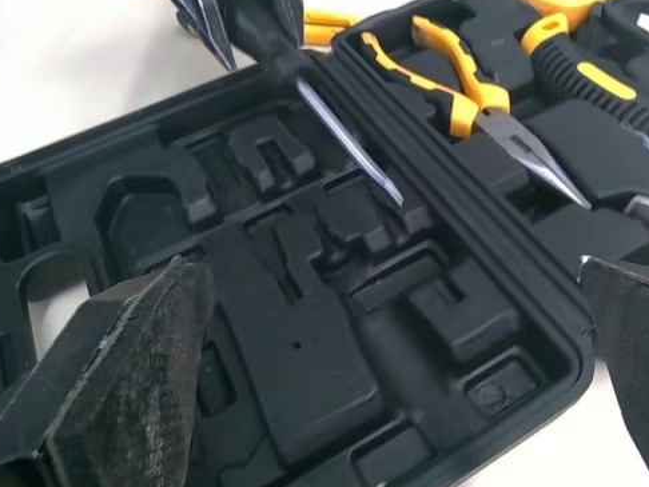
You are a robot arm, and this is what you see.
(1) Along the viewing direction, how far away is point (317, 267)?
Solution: Somewhere near 22.0cm.
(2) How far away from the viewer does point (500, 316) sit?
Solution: Around 19.3cm.
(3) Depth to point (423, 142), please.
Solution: About 24.1cm from the camera.
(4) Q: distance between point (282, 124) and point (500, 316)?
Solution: Just about 14.7cm.
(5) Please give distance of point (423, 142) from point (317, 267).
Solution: It comes to 7.8cm.
